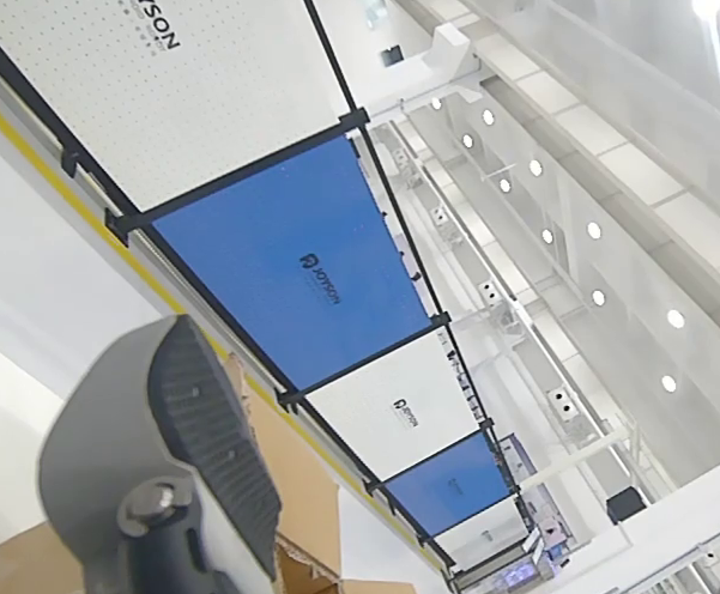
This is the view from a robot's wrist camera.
Tell me the distance from the viewpoint to the spot at x=709, y=510. Use a full sentence. -> The distance from the camera to the spot at x=709, y=510 is 452 cm.
I want to know how far the spot at x=695, y=122 is from the camera. Use a full sentence. -> In camera coordinates, the spot at x=695, y=122 has a depth of 502 cm.
Which object, the spot at x=694, y=122 or the spot at x=72, y=581, has more distance to the camera? Use a full sentence. -> In terms of distance to the camera, between the spot at x=694, y=122 and the spot at x=72, y=581 the larger belongs to the spot at x=694, y=122.
Looking at this photo, what's the depth of the spot at x=607, y=352? Use a full sentence. -> From the lens, the spot at x=607, y=352 is about 663 cm away.
Distance of the spot at x=439, y=208 from the lens? Use a full sentence. -> Looking through the camera, the spot at x=439, y=208 is about 764 cm away.
Camera distance of the spot at x=332, y=302? Use a full sentence. -> Relative to the camera, the spot at x=332, y=302 sits at a depth of 308 cm.
If I drew a straight line from the spot at x=694, y=122 to the spot at x=607, y=352, how long would it be? Use a full sentence. -> Going straight from the spot at x=694, y=122 to the spot at x=607, y=352 covers 286 cm.
